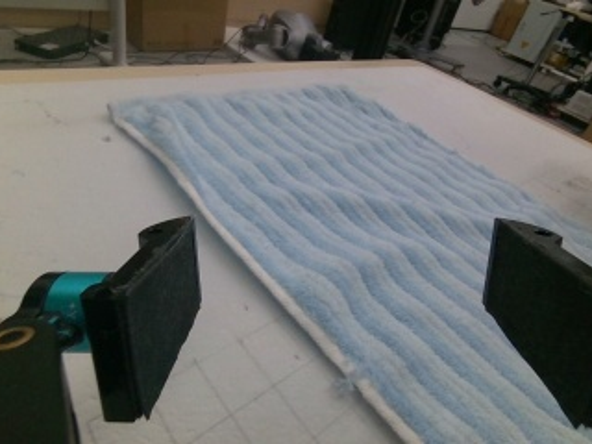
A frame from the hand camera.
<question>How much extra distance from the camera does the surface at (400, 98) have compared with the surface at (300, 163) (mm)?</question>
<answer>176 mm</answer>
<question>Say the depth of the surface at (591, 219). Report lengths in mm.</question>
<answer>336 mm</answer>
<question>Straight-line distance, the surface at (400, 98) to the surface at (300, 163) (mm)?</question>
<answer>236 mm</answer>
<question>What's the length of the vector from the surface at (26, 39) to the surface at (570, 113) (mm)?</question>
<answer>3405 mm</answer>
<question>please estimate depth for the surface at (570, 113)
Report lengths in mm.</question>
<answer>2884 mm</answer>
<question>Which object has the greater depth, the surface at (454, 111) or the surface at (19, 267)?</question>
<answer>The surface at (454, 111)</answer>
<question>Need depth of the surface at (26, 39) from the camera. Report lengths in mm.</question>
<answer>1835 mm</answer>
